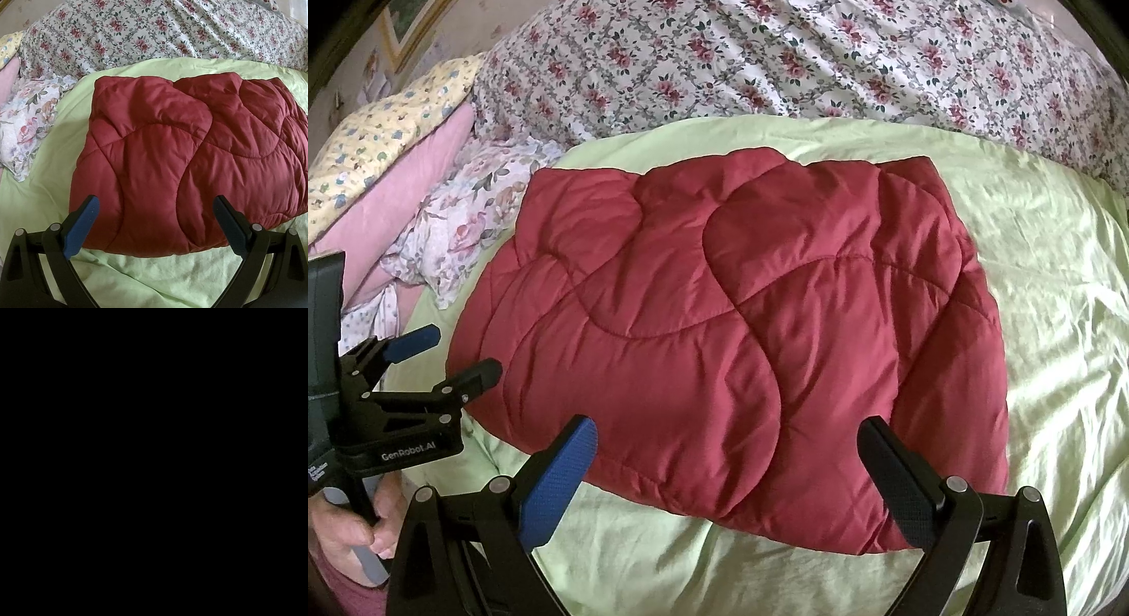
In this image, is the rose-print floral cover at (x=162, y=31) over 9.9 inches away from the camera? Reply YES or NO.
YES
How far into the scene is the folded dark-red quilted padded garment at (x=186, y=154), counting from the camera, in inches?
roughly 6.5 inches
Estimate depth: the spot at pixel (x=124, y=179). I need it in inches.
roughly 6.4 inches
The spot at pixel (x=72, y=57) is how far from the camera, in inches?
roughly 15.2 inches
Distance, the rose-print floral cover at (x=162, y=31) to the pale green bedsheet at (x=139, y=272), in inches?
roughly 24.5 inches
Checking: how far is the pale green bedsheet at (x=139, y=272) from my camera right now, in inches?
roughly 6.7 inches
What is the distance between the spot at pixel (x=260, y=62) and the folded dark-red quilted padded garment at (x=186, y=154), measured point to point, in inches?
roughly 25.2 inches
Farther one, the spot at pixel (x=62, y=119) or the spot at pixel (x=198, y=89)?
the spot at pixel (x=62, y=119)
